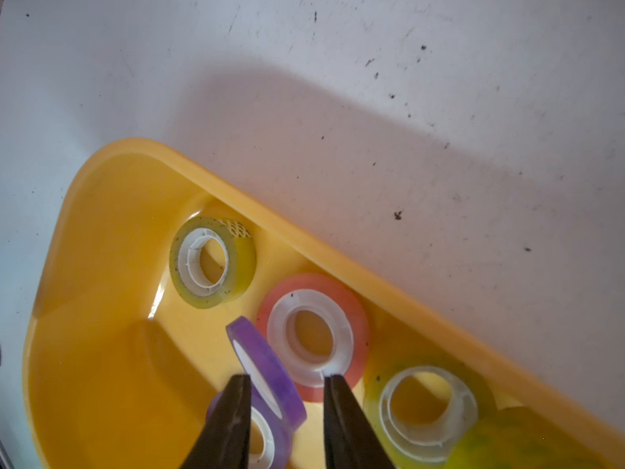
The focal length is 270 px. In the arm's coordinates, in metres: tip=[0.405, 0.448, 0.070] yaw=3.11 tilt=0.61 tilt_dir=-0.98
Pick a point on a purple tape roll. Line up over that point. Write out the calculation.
Purple tape roll: at (269, 462)
Where the gripper would land: (325, 352)
Gap right in the picture: about -0.032 m
Gap up in the picture: about -0.062 m
Picture right, in the arm's axes = (cos(yaw), sin(yaw)) = (cos(3.11), sin(3.11)) = (-1.000, 0.032)
Picture up, in the arm's axes = (-sin(yaw), cos(yaw)) = (-0.032, -1.000)
Move = gap right * picture right + gap up * picture up = -0.032 * (-1.000, 0.032) + (-0.062) * (-0.032, -1.000) = (0.034, 0.061) m
Goal = tip + move = (0.405, 0.448) + (0.034, 0.061) = (0.439, 0.509) m
Length of the move = sqrt(0.034^2 + 0.061^2) = 0.070 m
Already lined up (within 0.02 m)? 0.070 >= 0.02, so no
